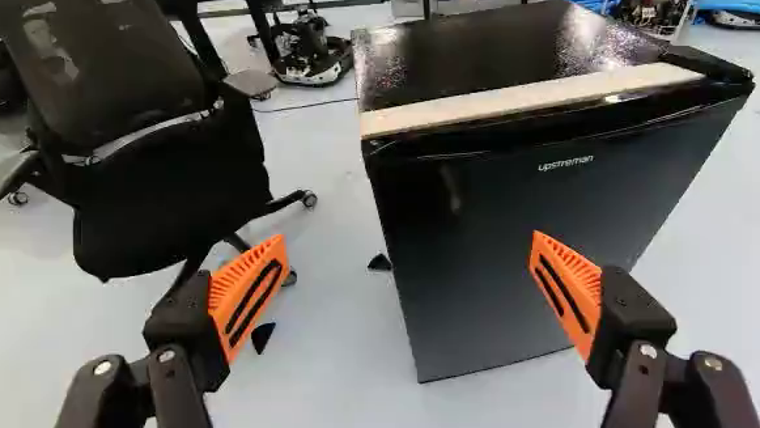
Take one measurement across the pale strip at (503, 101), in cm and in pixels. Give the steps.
Real span ≈ 40.7 cm
Endpoints: (361, 126), (688, 69)
Span in the image = √((688 - 361)² + (126 - 69)²) = 332 px
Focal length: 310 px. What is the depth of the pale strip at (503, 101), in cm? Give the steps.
Depth = focal length · real span / span in the image = 310 · 40.7 / 332 = 38.0 cm
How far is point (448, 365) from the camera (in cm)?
76.0
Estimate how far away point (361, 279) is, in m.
1.06
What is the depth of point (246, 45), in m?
3.09
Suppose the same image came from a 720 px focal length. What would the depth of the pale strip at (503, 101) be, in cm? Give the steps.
Depth = focal length · real span / span in the image = 720 · 40.7 / 332 = 88.3 cm
